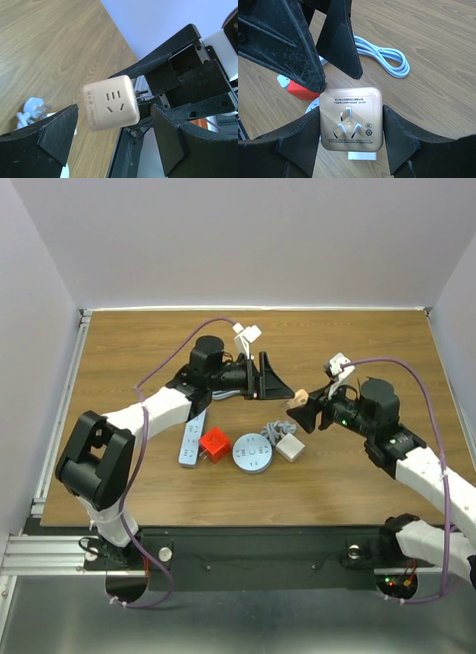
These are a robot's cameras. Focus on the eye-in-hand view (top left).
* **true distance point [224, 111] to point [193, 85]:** 45 mm
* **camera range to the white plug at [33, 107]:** 249 mm
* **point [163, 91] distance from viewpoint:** 212 mm
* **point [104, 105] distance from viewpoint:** 155 mm
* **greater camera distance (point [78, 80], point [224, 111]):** point [78, 80]
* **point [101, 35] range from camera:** 508 mm
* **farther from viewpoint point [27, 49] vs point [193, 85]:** point [27, 49]
